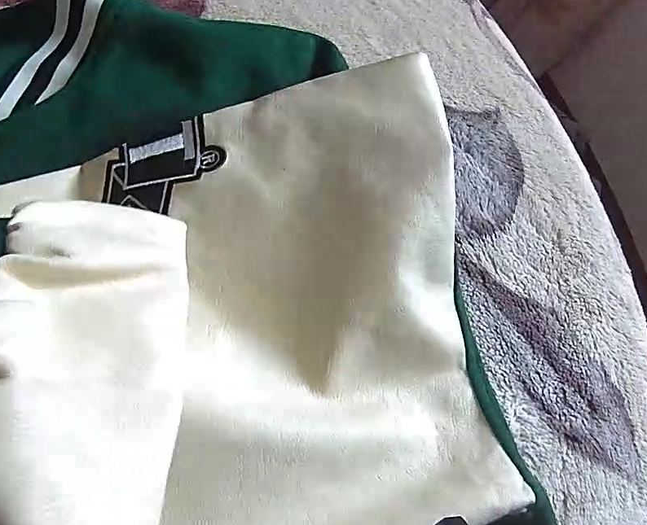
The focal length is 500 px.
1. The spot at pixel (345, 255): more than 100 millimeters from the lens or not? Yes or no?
yes
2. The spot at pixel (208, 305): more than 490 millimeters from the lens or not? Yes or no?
no
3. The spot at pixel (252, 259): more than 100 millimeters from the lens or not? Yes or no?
yes
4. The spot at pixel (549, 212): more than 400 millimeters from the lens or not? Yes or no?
no
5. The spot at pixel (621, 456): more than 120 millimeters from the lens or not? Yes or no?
yes
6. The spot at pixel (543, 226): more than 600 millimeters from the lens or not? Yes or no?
no
